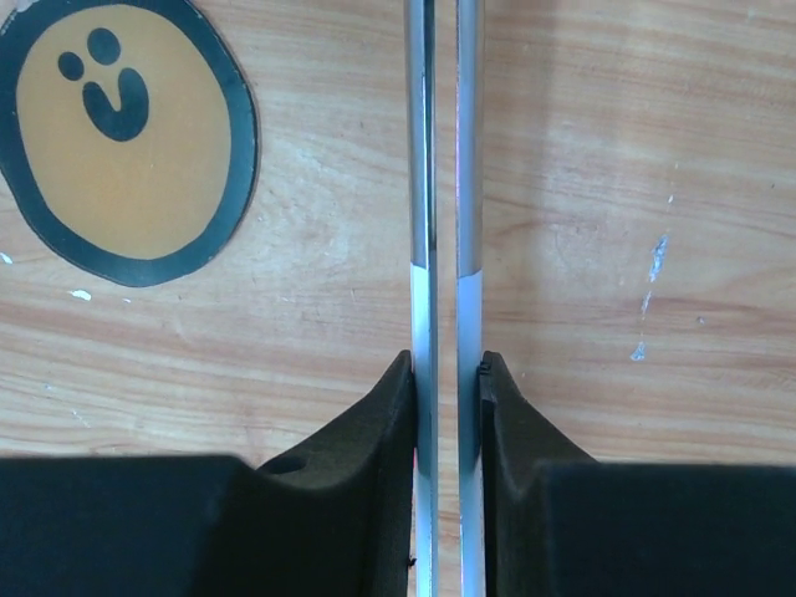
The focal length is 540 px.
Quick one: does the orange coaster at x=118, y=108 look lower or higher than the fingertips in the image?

In the image, the orange coaster at x=118, y=108 appears higher than the fingertips.

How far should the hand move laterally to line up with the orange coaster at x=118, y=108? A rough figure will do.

My estimate is 10 cm left.

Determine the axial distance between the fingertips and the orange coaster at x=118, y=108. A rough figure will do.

Looks like 6 cm.

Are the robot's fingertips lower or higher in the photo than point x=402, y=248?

In the photo, the robot's fingertips appear lower than point x=402, y=248.

